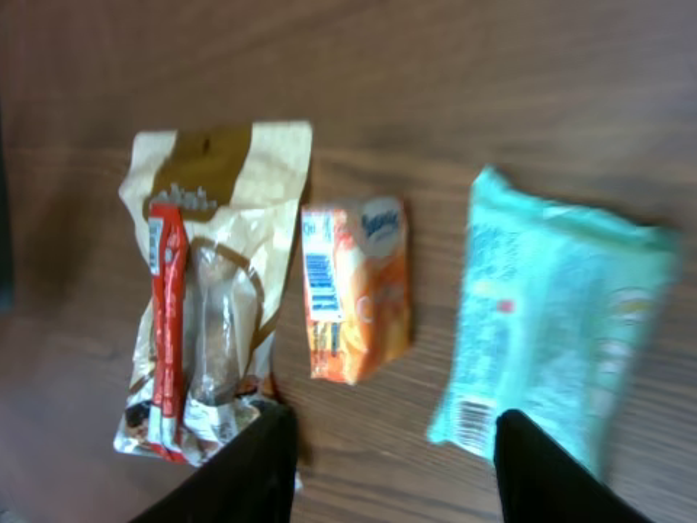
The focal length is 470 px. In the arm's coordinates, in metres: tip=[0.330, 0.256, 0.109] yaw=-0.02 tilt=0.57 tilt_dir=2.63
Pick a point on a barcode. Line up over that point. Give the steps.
Barcode: at (472, 411)
Spot straight below the gripper: (528, 313)
Gap right in the picture ≈ -0.023 m
Gap up in the picture ≈ -0.048 m
Picture right, in the arm's axes = (cos(yaw), sin(yaw)) = (cos(-0.02), sin(-0.02)) = (1.000, -0.020)
Picture up, in the arm's axes = (-sin(yaw), cos(yaw)) = (0.020, 1.000)
Move = gap right × picture right + gap up × picture up = -0.023 × (1.000, -0.020) + (-0.048) × (0.020, 1.000) = (-0.024, -0.048) m
Target = tip + move = (0.330, 0.256) + (-0.024, -0.048) = (0.306, 0.208) m
Distance to move = √((-0.024)² + (-0.048)²) = 0.054 m
Lined up to begin with (within 0.02 m)? 0.054 ≥ 0.02, so no
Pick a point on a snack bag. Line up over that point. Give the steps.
Snack bag: at (356, 285)
Spot straight below the gripper: (528, 313)
Gap right in the picture ≈ -0.064 m
Gap up in the picture ≈ 0.008 m
Picture right, in the arm's axes = (cos(yaw), sin(yaw)) = (cos(-0.02), sin(-0.02)) = (1.000, -0.020)
Picture up, in the arm's axes = (-sin(yaw), cos(yaw)) = (0.020, 1.000)
Move = gap right × picture right + gap up × picture up = -0.064 × (1.000, -0.020) + 0.008 × (0.020, 1.000) = (-0.064, 0.009) m
Target = tip + move = (0.330, 0.256) + (-0.064, 0.009) = (0.266, 0.265) m
Distance to move = √((-0.064)² + 0.009²) = 0.065 m
Lined up to begin with (within 0.02 m)? 0.065 ≥ 0.02, so no
